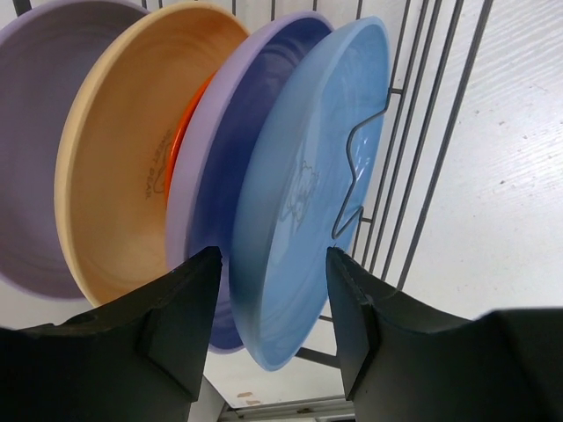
> Which image direction, left or right, takes a centred tool toward the lavender plate at <51, 46>?
1. right
2. left
2.
> If the robot turned its wrist camera as little as possible so that the lavender plate at <51, 46> just slipped out of view, would it turn right or left?
1. left
2. right
2.
> To move the tan-yellow plate at <135, 92> to the centre of the picture, should it be slid right or left?
1. right
2. left
1.
